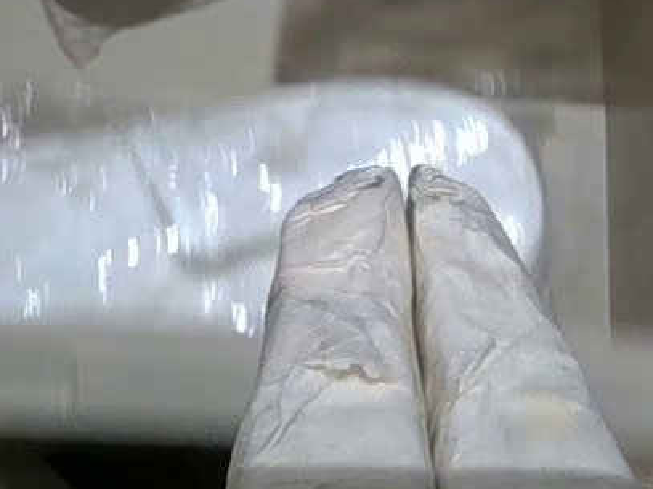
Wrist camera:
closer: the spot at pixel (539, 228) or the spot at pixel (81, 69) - The spot at pixel (539, 228).
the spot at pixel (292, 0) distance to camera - 45.5 cm.
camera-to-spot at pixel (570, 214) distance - 42.5 cm.
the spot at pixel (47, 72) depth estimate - 45.1 cm.
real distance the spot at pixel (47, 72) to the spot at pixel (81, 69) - 1.5 cm.
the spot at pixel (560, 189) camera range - 42.7 cm.
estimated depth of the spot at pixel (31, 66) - 45.2 cm.
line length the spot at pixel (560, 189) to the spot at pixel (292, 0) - 14.2 cm.
